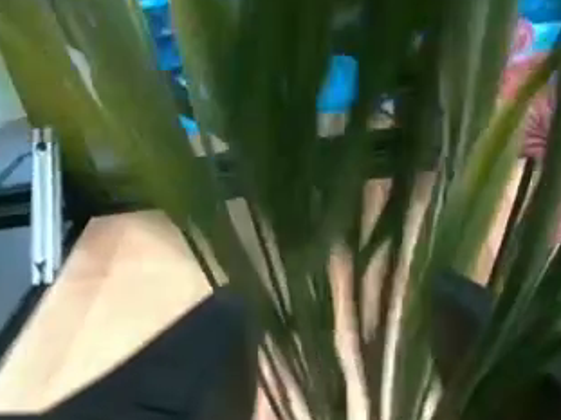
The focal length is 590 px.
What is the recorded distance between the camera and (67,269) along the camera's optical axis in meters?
0.56

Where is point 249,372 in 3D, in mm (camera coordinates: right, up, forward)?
(-5, -25, 92)

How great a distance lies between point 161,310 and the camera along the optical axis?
475 millimetres

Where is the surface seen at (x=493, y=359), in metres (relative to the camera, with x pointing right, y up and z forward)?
(0.028, -0.020, 0.077)

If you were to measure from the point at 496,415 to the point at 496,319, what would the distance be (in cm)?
1.2

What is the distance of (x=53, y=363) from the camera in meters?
0.44

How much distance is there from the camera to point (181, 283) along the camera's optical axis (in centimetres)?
50.1

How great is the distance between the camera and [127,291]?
506 millimetres

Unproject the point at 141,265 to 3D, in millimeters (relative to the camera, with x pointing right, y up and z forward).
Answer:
(-126, -50, 537)

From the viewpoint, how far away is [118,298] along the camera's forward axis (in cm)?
50.1

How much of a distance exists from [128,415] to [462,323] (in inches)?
1.98

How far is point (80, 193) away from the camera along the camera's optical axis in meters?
0.62

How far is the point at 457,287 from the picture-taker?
93mm

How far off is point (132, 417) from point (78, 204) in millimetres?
596

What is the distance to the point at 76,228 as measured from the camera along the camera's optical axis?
621 mm

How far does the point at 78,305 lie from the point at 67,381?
0.289ft
